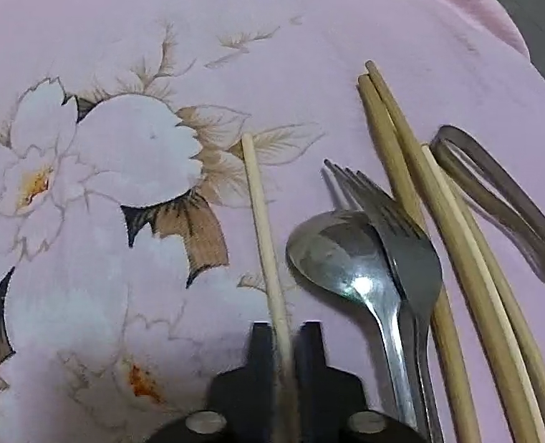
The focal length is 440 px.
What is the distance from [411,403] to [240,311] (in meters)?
0.059

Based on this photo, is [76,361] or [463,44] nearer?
[76,361]

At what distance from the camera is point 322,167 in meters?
0.165

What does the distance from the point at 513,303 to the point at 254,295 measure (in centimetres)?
9.5

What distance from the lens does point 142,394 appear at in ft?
0.353

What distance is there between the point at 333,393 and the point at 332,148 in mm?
105

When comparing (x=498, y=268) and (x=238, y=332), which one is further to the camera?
(x=498, y=268)

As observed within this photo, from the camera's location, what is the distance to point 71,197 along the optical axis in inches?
5.26

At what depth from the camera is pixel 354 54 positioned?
20.4 cm

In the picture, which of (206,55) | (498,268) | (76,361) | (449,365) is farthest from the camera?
(206,55)

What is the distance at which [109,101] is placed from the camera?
0.157 metres

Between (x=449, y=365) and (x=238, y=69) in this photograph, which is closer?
(x=449, y=365)

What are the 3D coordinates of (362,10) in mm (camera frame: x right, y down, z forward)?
(50, -120, 225)

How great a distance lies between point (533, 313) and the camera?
0.146 m

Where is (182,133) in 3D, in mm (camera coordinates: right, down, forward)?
(-33, -32, 158)

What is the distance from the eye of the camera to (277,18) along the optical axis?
8.16 inches

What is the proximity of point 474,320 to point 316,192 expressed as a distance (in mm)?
74

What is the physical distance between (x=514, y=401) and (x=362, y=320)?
62mm

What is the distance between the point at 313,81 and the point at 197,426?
0.508 feet

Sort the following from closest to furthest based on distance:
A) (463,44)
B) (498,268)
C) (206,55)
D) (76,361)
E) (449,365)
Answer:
(76,361) → (449,365) → (498,268) → (206,55) → (463,44)

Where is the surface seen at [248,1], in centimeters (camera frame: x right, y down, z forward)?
(-1.3, -11.6, 21.0)

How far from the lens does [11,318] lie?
4.29 inches

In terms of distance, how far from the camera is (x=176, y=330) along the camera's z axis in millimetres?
120
